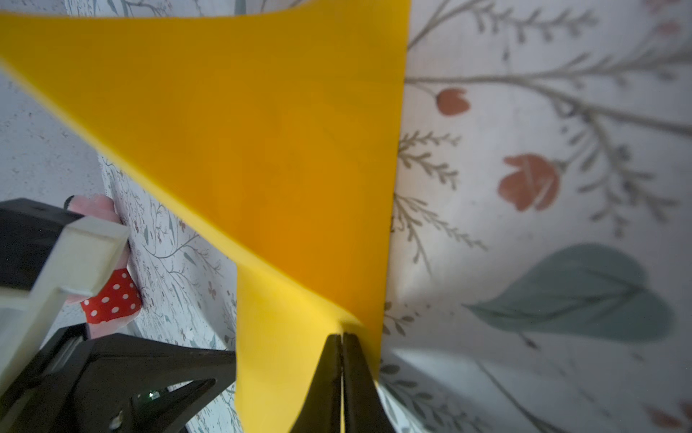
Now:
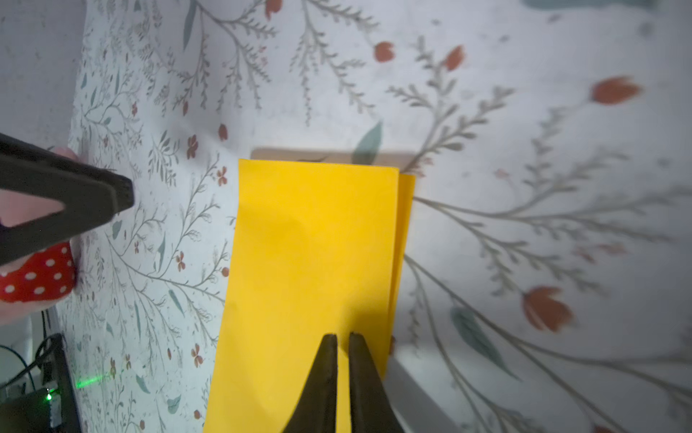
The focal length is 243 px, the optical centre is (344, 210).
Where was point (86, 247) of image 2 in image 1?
[138, 266]
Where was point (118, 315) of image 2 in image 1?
[167, 303]
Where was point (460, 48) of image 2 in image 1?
out of view
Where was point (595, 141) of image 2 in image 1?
out of view
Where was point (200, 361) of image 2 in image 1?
[214, 293]
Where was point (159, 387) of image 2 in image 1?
[202, 338]
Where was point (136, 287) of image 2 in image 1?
[168, 270]
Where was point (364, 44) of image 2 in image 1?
out of view
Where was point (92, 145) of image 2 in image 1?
[116, 183]
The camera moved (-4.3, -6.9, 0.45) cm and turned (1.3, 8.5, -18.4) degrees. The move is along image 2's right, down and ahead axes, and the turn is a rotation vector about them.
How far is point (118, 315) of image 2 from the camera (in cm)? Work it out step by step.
Match in image 1: (167, 303)
Lens distortion: small
Corrected for the turn = (167, 303) rotated by (-1.3, -8.5, 18.4) degrees = (78, 247)
Disparity in y = 247 - 315 = -68 px
Pixels from centre = 247 - 210 = 37 px
Depth = (focal length · move down - pixels from centre · move ahead) / disparity = (243 · (-6.9) - 37 · 0.45) / (-68) = (-1676.7 - 16.65) / (-68) = -1693.35 / (-68) = 24.9 cm
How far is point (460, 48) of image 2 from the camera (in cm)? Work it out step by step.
Match in image 1: out of view, so can't triangulate
Depth ≈ 8.0 cm
